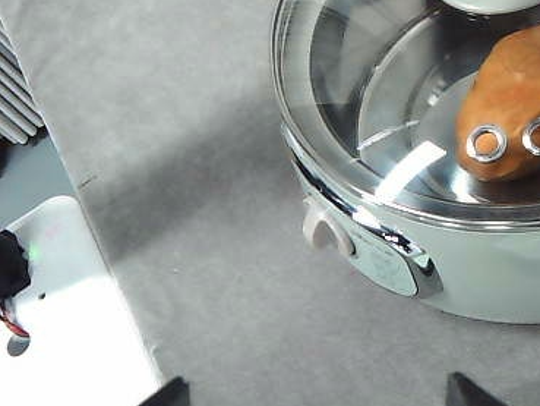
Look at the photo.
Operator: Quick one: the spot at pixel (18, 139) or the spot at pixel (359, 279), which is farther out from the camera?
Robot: the spot at pixel (18, 139)
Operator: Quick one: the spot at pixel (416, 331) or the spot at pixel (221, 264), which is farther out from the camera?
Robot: the spot at pixel (221, 264)
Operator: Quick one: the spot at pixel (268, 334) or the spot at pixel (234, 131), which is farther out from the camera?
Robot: the spot at pixel (234, 131)
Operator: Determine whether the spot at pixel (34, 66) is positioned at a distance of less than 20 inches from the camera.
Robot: no
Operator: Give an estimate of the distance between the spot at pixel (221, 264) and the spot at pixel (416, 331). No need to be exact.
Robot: 6 inches
